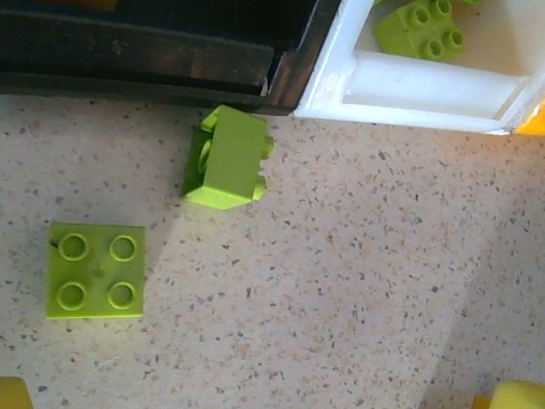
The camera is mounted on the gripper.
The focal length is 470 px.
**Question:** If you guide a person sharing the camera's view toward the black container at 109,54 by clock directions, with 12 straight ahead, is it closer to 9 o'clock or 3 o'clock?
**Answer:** 9 o'clock

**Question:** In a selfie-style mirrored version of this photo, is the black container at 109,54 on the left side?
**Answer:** no

